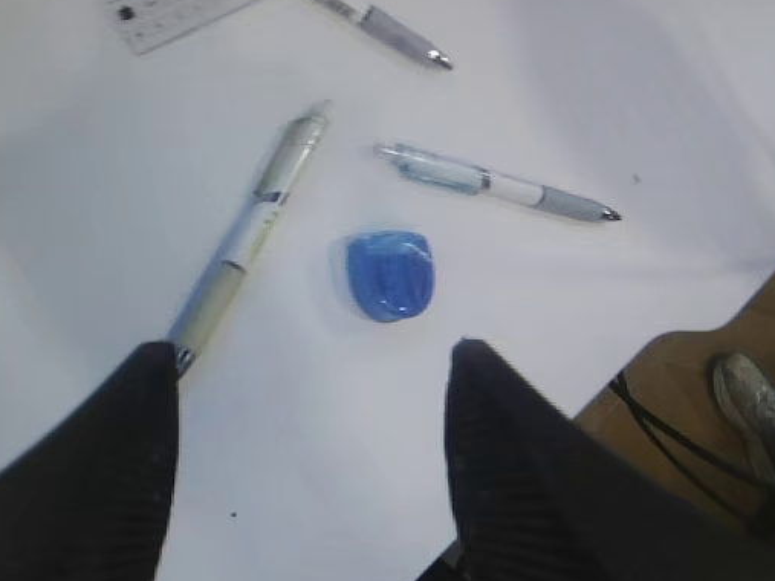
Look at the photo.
[request] Robot, how far forward along the gripper's pointing direction is the pen at pixel 424,167 from your fingertips? A rough figure will do.
[reply] Looks like 25 centimeters.
[request] With a tolerance of 3 centimeters, is the gripper pointed at the pen at pixel 424,167? Yes or no?
[reply] no
[request] How far left/right must the TCP travel to sit in line with the pencil sharpener at pixel 389,263? A rough figure will do.
[reply] Around 4 centimeters right.
[request] Along the approach vector, what's the offset from the TCP to the pencil sharpener at pixel 389,263? A rough figure will do.
[reply] It's 20 centimeters.
